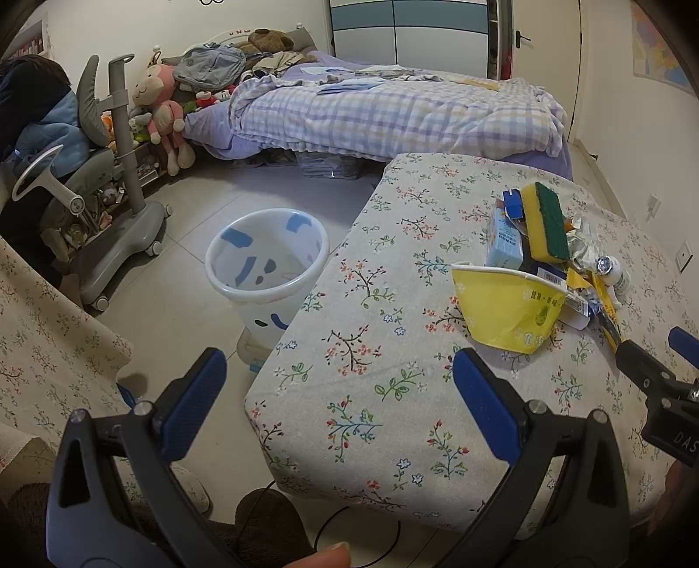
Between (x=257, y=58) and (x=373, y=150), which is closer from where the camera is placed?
(x=373, y=150)

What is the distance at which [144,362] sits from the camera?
0.576 m

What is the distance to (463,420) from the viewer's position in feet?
0.591

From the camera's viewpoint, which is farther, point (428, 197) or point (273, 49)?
point (273, 49)

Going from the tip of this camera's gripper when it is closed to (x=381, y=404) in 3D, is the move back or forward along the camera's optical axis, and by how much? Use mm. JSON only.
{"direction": "forward", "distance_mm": 71}

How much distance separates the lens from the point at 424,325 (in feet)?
0.822

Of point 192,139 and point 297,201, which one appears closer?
point 297,201

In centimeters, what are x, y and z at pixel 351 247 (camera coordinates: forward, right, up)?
(34.4, 1.7, 3.5)

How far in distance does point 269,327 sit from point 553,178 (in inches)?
24.47

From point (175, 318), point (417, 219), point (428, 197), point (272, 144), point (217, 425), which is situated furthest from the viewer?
point (272, 144)

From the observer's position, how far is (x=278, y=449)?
18.7 cm

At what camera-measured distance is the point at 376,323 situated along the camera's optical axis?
0.844 ft

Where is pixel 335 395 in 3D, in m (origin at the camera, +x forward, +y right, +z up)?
(0.210, -0.003, -0.101)

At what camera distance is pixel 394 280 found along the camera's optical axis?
0.291m

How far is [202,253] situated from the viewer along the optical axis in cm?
86.0

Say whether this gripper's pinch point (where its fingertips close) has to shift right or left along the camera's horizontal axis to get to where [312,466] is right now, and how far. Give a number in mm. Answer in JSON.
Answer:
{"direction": "left", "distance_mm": 21}

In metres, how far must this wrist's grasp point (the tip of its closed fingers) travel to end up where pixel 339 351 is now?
0.116

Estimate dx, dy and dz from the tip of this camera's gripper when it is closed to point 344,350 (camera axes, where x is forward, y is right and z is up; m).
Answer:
(0.110, 0.005, -0.034)

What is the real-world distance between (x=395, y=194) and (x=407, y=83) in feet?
2.086

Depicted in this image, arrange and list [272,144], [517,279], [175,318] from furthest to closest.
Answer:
[272,144], [175,318], [517,279]

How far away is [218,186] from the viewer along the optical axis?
1.212 meters

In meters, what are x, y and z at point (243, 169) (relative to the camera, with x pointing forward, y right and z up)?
(1.318, -0.519, 0.574)

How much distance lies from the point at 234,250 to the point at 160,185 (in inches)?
57.55

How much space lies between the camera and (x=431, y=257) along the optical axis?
1.025 feet

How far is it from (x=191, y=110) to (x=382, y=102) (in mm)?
1157

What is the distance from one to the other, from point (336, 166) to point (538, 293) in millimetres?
1024

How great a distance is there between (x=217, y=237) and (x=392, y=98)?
58.0cm
